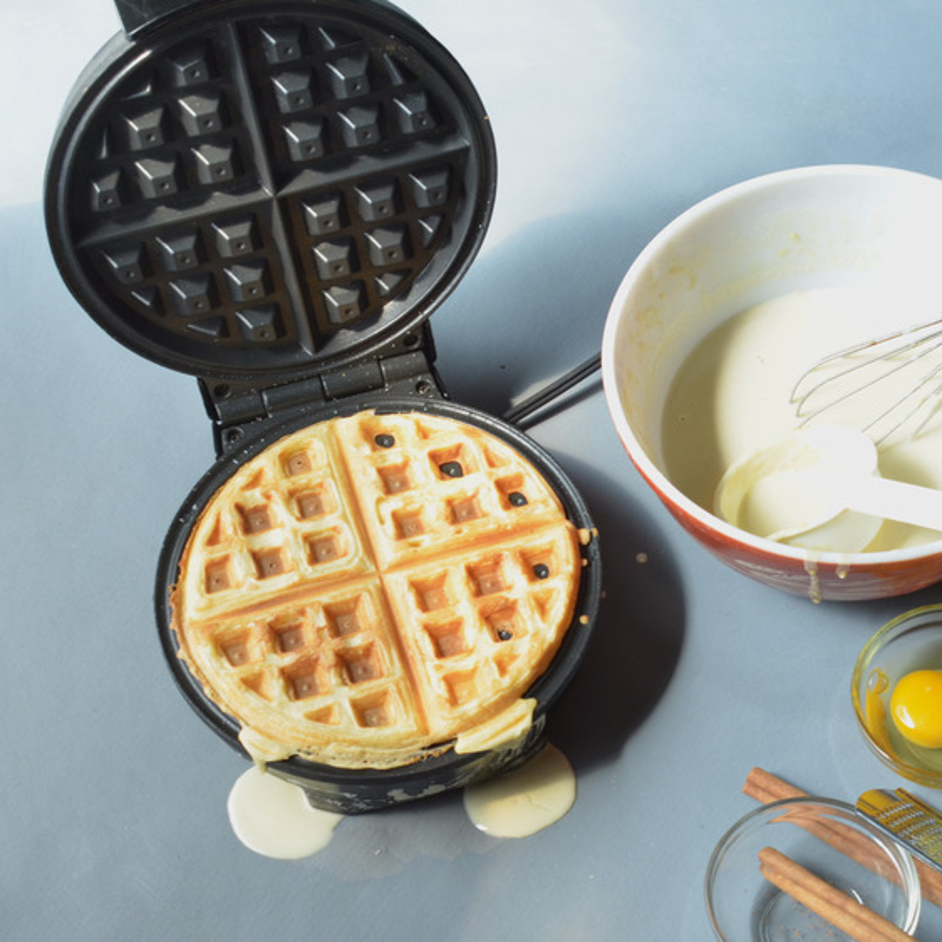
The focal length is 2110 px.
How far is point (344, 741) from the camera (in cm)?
86.4
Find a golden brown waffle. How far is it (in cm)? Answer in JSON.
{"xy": [376, 590], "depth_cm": 91.1}
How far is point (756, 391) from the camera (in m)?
0.97
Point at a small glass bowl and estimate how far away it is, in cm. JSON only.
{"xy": [818, 854], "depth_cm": 88.9}
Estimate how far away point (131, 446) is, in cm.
100.7
